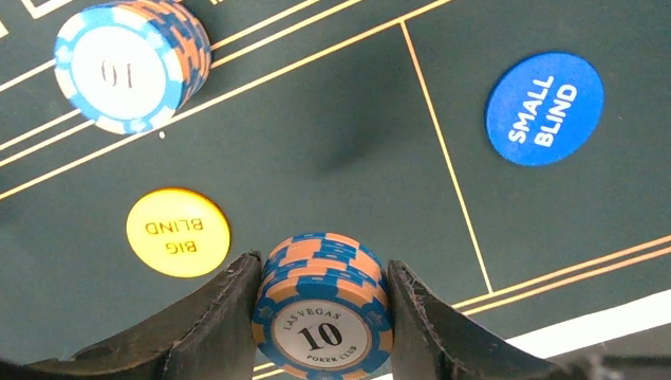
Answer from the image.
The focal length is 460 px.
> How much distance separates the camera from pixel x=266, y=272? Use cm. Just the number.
13.2
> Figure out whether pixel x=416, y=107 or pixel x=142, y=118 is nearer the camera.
pixel x=142, y=118
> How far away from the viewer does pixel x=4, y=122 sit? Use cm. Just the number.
19.9
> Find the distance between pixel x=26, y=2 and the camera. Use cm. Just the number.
17.7
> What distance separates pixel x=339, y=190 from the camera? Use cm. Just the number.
21.5
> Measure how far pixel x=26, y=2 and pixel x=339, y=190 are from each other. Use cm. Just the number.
14.4
